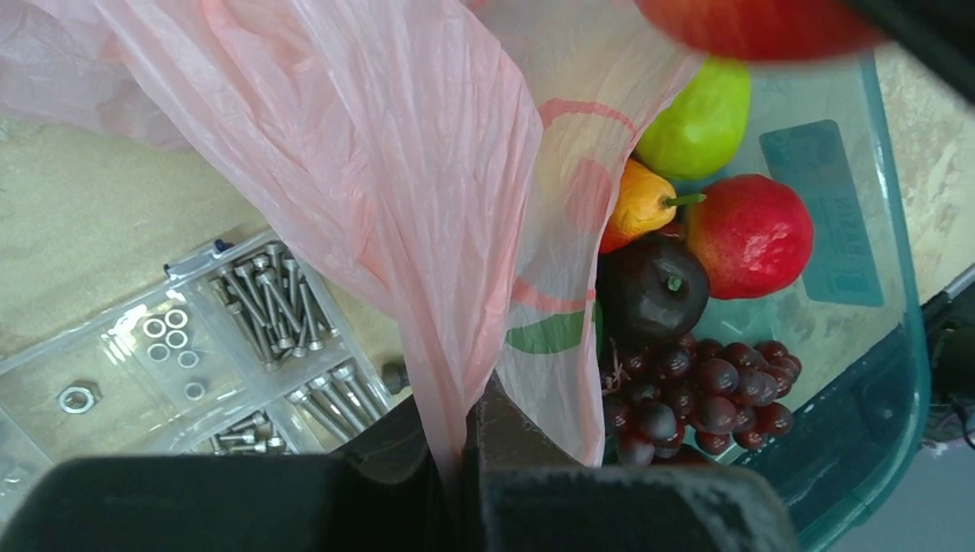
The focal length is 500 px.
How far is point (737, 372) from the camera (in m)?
0.284
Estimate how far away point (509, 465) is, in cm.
7.1
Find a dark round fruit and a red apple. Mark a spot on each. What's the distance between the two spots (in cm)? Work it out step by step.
Dark round fruit: pixel (715, 374), depth ~ 27.3 cm
Red apple: pixel (746, 227), depth ~ 26.4 cm
Gap in the image plane ~ 8.2 cm
Depth gap = 27.3 - 26.4 = 0.9 cm
Straight-line distance = sqrt(gap in the image plane**2 + depth gap**2) = sqrt(8.2**2 + 0.9**2) = 8.2 cm
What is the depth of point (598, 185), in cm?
14.7
